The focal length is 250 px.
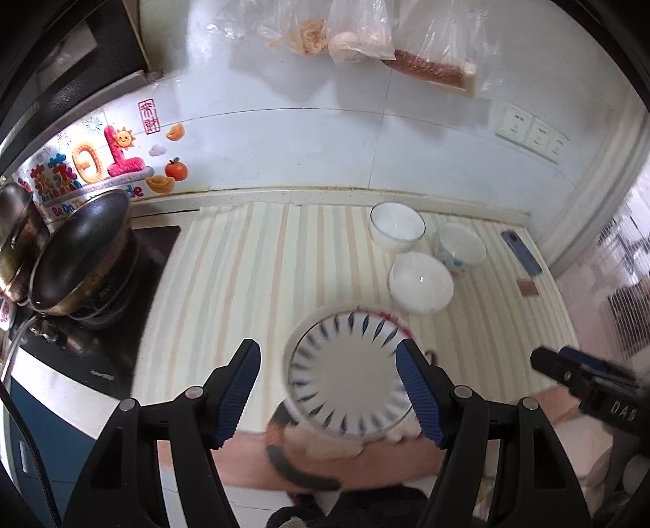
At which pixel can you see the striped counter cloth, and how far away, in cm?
[252,276], 43.7 cm

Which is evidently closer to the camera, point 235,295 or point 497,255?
point 235,295

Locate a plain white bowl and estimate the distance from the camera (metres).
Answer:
(420, 282), 0.447 metres

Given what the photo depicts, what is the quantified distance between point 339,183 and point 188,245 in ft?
1.167

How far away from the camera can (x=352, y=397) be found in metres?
0.311

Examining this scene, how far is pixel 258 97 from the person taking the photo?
34.9 cm

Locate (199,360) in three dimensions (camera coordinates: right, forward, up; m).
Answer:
(-0.199, 0.342, -0.132)

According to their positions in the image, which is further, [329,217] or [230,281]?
[329,217]

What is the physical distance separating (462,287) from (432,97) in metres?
0.379

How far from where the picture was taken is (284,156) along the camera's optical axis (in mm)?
462

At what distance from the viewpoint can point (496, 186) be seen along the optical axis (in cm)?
50.6

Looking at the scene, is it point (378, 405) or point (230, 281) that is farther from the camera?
point (230, 281)

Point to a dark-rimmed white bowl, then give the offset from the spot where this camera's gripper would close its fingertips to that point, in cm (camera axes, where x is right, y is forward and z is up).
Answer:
(396,225), offset (15.0, 37.5, 14.2)

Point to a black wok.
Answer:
[79,252]

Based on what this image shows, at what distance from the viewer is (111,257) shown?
0.286 metres

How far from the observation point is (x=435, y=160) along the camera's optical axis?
465 millimetres

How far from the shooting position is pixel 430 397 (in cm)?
7.4

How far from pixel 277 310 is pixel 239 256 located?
140 millimetres

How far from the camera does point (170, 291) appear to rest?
40.6cm

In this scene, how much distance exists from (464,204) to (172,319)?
0.701 meters

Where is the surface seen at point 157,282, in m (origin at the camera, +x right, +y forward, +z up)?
(-0.335, 0.414, -0.012)
